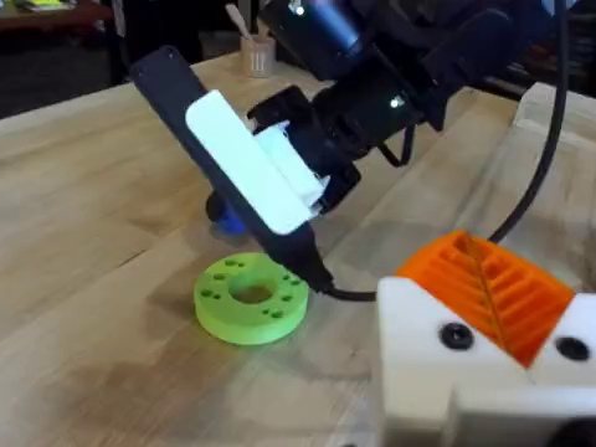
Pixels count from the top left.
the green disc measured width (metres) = 0.086
